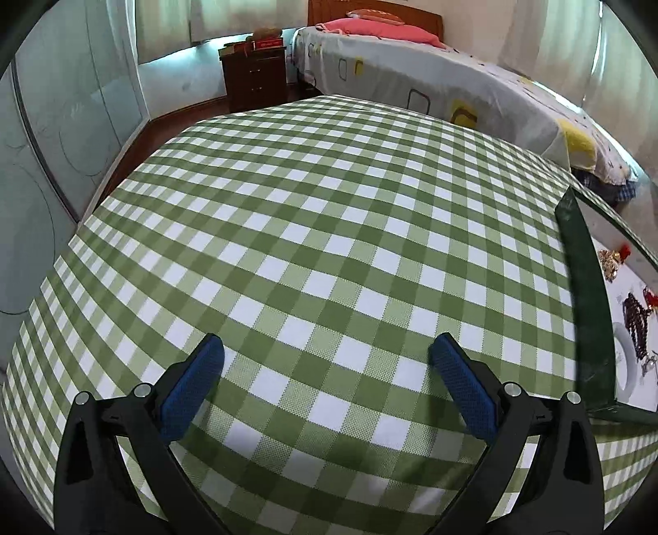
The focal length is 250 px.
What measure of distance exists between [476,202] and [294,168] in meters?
0.155

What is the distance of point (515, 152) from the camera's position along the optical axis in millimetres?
256

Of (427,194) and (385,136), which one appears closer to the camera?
(427,194)

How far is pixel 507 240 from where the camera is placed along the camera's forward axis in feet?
0.514

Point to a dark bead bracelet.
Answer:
(635,321)

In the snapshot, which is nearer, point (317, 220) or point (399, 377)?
point (399, 377)

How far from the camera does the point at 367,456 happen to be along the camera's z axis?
3.29 inches

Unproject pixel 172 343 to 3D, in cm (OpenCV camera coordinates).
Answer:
(-8.3, 4.1, 11.0)

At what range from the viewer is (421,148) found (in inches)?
8.92

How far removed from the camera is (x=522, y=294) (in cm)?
13.0

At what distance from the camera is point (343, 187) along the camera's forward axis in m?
0.183

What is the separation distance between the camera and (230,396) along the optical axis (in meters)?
0.098

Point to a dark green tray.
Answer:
[583, 296]

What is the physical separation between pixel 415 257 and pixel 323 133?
0.174 m

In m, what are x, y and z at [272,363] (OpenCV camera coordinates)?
(-0.026, 0.045, 0.108)

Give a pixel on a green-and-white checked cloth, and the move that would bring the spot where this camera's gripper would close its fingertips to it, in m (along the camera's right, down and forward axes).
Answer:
[329, 230], offset (0.000, -0.056, 0.026)

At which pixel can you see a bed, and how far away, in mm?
(451, 85), 439 mm

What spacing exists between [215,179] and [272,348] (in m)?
0.155

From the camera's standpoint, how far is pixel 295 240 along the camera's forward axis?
0.151 meters

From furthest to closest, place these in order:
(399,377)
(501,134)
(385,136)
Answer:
1. (501,134)
2. (385,136)
3. (399,377)

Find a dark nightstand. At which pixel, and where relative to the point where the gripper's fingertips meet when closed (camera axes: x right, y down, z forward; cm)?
(255, 78), offset (-53.6, -137.6, 127.3)

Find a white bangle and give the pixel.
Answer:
[627,367]
